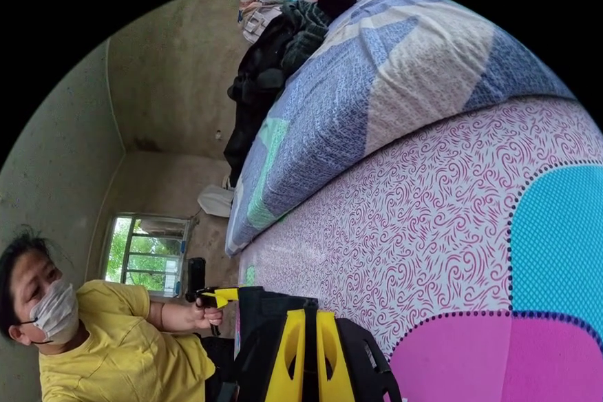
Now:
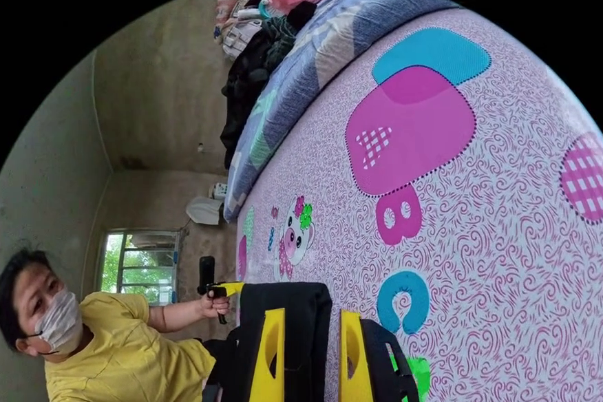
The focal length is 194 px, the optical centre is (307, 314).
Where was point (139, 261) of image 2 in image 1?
[147, 244]
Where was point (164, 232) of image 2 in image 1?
[174, 219]
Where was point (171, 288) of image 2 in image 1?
[176, 278]
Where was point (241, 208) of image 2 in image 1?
[244, 250]
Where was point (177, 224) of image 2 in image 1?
[187, 212]
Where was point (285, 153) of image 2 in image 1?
[292, 240]
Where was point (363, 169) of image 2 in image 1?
out of view
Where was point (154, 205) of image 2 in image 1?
[165, 190]
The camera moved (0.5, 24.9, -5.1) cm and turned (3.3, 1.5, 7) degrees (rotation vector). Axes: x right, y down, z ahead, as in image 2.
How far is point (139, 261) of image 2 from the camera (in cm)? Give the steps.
Match in image 1: (147, 244)
Lens distortion: too large to triangulate
Estimated depth ≈ 237.8 cm
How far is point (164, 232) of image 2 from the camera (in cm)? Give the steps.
Match in image 1: (174, 219)
Lens distortion: too large to triangulate
Estimated depth ≈ 244.5 cm
